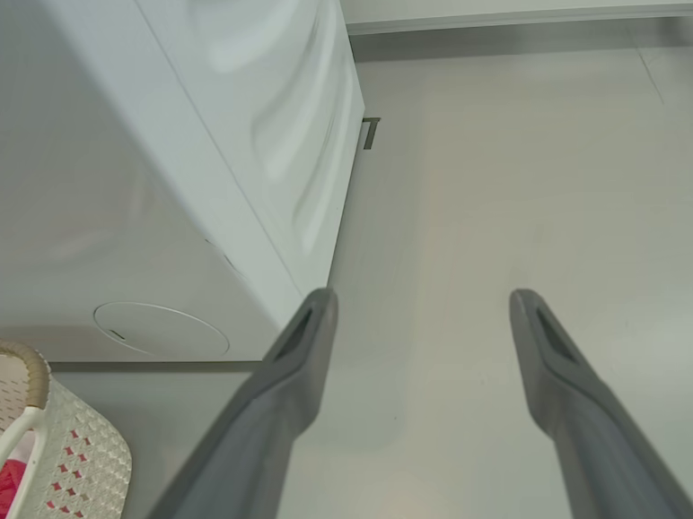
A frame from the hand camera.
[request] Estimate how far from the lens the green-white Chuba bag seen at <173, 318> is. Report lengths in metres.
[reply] This image doesn't seem to have a green-white Chuba bag in it.
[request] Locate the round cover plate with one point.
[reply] <161, 328>
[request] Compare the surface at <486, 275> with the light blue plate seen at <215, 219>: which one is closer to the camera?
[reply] There isn't a light blue plate in this view.
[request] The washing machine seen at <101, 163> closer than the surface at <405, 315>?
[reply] yep
